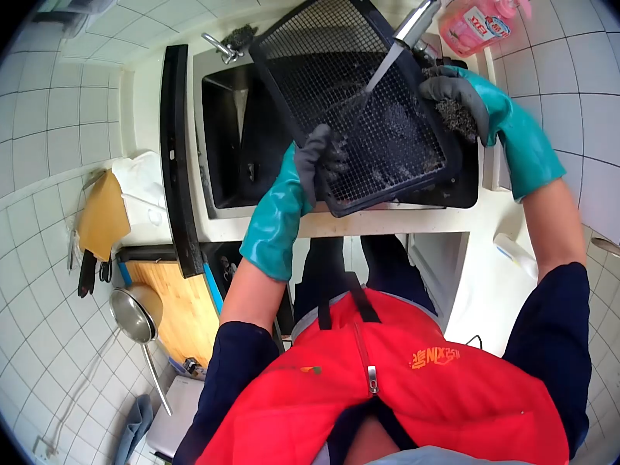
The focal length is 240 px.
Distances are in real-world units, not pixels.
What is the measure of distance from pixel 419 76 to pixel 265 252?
383mm

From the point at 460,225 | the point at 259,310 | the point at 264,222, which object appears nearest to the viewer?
the point at 259,310

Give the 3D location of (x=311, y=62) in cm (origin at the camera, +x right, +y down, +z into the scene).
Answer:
(-0.2, -31.4, 35.9)

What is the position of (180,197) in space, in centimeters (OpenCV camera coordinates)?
(-30.4, -8.4, 49.5)

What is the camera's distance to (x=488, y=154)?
0.420 metres

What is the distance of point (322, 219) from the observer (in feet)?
1.858

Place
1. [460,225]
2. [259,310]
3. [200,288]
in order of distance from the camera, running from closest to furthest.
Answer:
1. [259,310]
2. [460,225]
3. [200,288]

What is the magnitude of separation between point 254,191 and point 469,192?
1.687 ft

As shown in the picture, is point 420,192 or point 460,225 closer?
point 420,192

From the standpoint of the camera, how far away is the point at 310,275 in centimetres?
81.4

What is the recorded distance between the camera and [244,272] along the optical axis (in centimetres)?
37.5

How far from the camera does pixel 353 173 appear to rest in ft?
1.373

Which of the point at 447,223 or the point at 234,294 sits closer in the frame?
the point at 234,294

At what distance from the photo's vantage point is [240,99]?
0.611 m

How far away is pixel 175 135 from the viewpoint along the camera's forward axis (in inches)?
18.17

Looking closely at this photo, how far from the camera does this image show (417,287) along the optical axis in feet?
2.155

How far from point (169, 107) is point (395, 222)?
612mm

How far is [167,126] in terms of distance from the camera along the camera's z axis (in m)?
0.457

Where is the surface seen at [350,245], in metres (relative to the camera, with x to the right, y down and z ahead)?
(0.230, 0.076, 1.361)

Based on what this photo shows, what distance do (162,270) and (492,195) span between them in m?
0.901

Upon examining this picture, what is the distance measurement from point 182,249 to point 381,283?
0.558 m

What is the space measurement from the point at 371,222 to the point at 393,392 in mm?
401

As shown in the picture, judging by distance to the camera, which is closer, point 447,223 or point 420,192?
point 420,192
